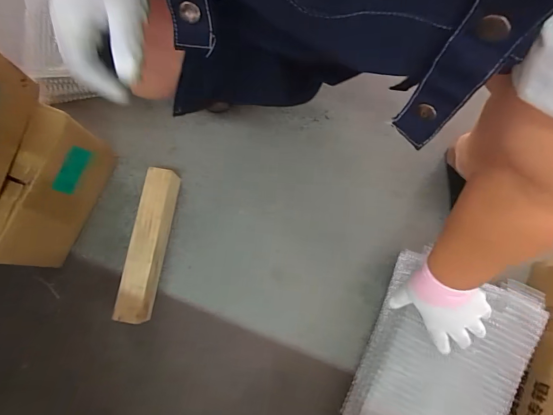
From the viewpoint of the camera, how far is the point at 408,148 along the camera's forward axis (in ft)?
2.36

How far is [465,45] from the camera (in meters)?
0.18

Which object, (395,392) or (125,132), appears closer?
(395,392)

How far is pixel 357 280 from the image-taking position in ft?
2.23

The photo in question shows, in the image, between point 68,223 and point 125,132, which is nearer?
point 68,223

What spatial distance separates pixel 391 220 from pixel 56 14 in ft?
2.06

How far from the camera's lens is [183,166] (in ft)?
2.31

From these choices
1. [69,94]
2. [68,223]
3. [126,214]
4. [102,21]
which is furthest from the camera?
[69,94]

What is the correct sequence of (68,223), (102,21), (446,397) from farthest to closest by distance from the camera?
(68,223) > (446,397) > (102,21)

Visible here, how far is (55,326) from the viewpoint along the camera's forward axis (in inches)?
24.64

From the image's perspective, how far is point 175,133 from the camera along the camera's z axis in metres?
0.72

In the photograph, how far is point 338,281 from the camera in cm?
68.8

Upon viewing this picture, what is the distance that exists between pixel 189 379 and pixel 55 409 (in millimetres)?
230

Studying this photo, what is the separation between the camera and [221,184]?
718 mm

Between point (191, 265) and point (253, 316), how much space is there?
0.16 metres

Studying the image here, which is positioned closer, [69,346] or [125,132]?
[69,346]

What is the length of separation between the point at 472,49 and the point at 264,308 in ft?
1.90

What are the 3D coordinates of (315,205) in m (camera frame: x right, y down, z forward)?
(0.084, -0.004, 0.736)

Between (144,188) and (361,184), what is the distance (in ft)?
1.44

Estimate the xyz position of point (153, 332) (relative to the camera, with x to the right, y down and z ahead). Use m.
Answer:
(-0.231, 0.235, 0.639)

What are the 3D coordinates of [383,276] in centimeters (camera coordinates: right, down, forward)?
(20.9, 13.4, 67.5)

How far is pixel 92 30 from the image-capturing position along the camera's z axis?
10.42 inches

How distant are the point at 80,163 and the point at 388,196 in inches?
23.52
